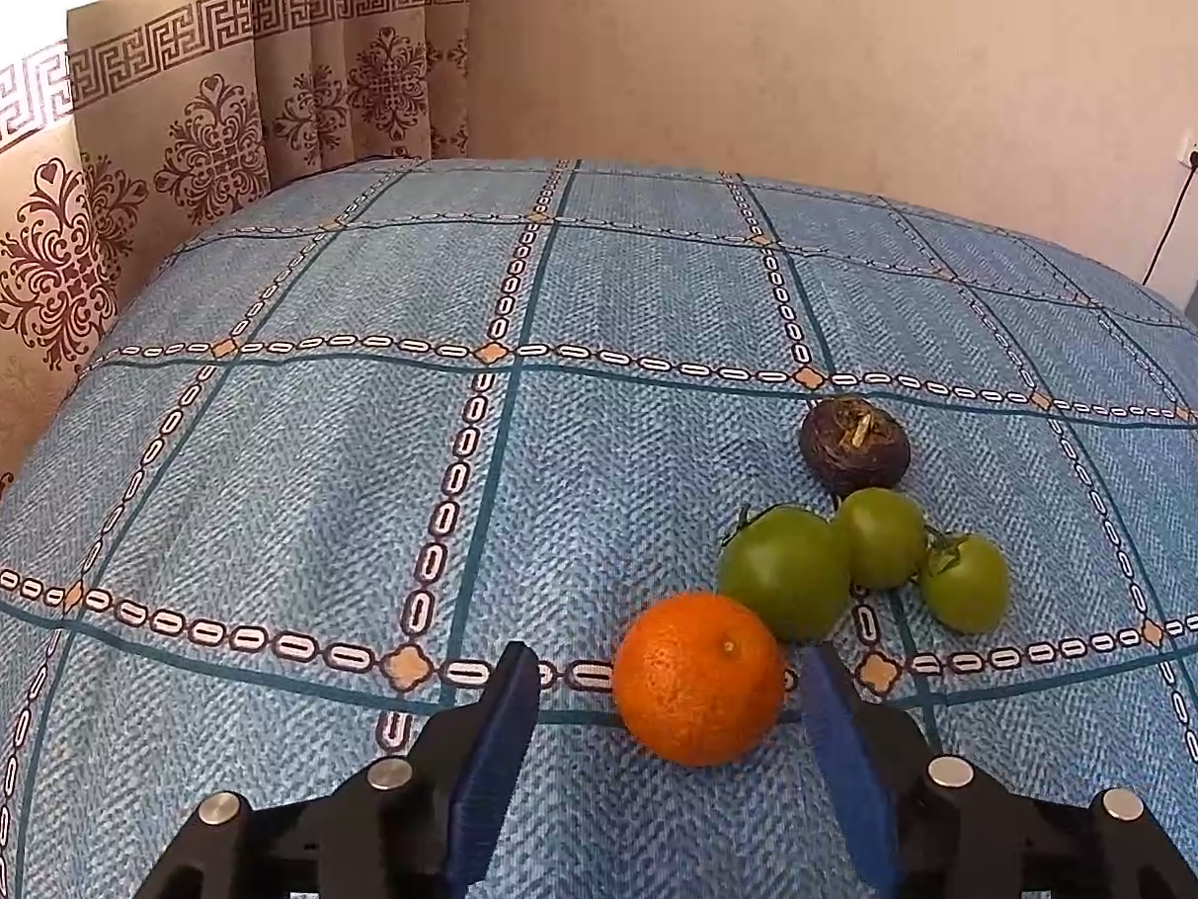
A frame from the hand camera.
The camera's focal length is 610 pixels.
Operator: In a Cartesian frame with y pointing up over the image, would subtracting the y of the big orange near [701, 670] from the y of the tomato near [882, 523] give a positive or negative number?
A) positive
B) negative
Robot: A
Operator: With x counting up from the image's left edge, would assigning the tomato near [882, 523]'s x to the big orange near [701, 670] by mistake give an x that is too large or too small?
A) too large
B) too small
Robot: A
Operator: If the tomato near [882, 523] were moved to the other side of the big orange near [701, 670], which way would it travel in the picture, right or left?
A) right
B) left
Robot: B
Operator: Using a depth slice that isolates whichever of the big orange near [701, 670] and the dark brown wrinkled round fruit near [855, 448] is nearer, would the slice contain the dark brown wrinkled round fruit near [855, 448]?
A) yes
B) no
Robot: B
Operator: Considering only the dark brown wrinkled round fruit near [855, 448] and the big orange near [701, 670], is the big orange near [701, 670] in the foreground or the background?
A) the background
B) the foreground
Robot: B
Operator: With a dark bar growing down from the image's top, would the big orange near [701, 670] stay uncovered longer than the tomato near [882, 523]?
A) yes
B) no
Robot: A
